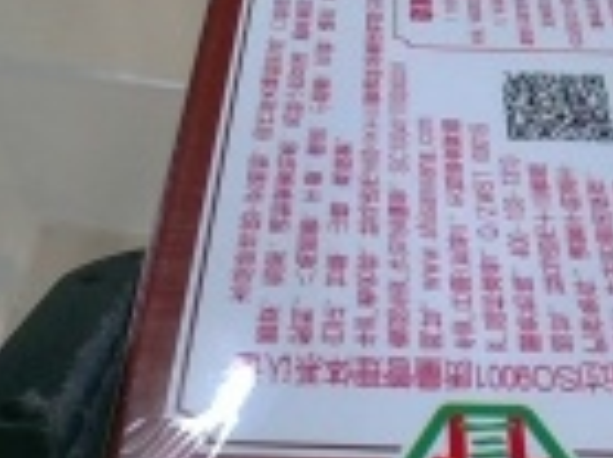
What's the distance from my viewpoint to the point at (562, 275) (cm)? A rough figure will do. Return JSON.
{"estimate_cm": 8}

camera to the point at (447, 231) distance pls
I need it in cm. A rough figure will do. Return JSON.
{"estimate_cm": 9}

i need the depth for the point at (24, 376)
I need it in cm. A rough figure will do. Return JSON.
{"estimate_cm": 7}

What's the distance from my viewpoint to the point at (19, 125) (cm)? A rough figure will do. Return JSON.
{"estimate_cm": 23}

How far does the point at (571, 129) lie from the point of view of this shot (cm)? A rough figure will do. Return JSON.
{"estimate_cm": 10}

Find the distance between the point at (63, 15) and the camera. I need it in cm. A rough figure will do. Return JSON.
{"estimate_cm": 24}

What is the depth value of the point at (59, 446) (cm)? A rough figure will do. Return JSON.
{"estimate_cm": 7}

